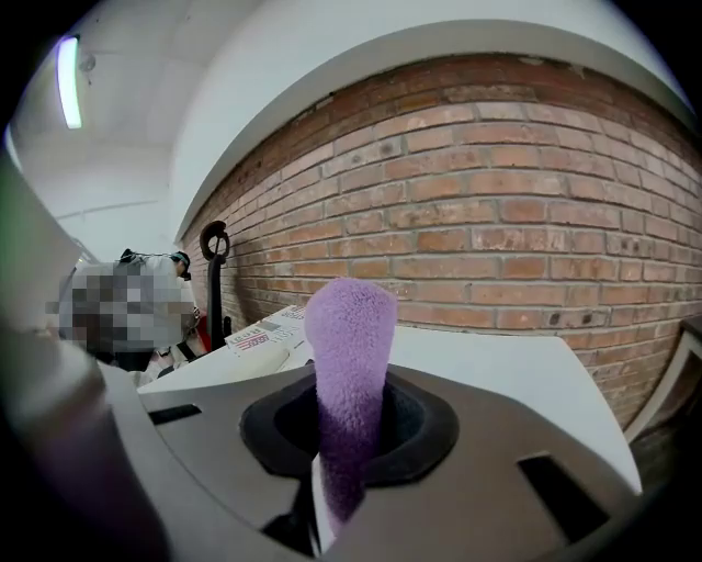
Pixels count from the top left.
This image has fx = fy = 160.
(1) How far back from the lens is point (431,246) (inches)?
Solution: About 13.8 in.
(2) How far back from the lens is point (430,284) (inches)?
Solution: About 14.6 in.
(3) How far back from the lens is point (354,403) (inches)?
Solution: About 2.4 in.
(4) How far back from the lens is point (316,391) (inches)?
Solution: About 2.6 in.
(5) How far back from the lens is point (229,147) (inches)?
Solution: About 18.0 in.
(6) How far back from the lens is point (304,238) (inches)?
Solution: About 20.9 in.
